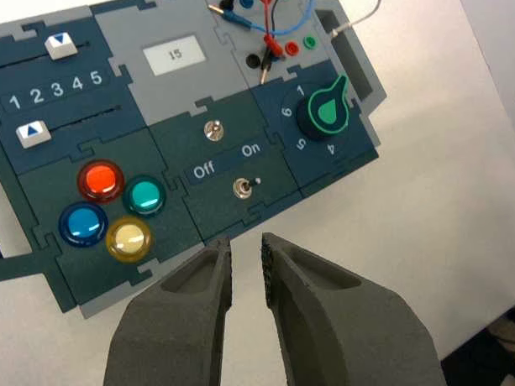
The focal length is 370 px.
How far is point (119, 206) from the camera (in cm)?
26.9
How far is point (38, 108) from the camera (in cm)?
26.2
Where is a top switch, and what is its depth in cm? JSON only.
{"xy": [61, 48], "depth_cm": 26.7}
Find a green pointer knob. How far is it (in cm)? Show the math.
Pixel: (323, 112)
Endpoints: (300, 129), (345, 100)
Apparent size = sqrt((345 - 300)^2 + (129 - 100)^2) = 54 px
Actual size ≈ 4.9 cm
Distance = focal length * actual size / apparent size = 370 * 4.9 / 54 = 33.6 cm
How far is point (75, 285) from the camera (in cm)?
24.9
